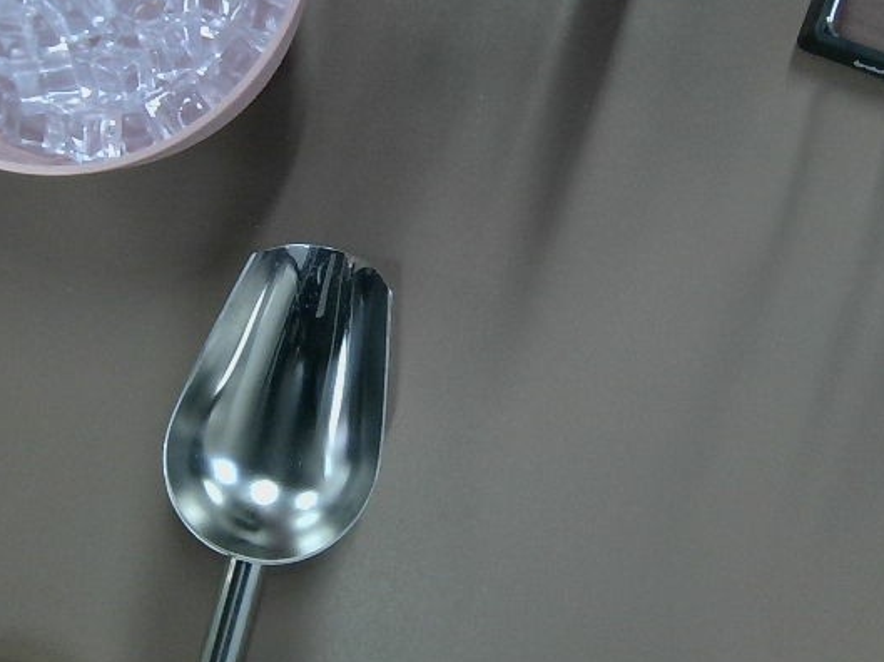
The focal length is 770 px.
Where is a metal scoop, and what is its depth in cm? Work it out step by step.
Position in the image: (271, 453)
Edge pixels: (166, 437), (357, 519)
Size in pixels = sqrt((357 - 166)^2 + (519 - 437)^2) = 208 px
Real size: about 9.5 cm
Distance = focal length * real size / size in pixels = 770 * 9.5 / 208 = 35.2 cm
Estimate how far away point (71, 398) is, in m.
0.394
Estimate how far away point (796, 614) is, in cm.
38.4
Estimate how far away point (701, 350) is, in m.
0.382
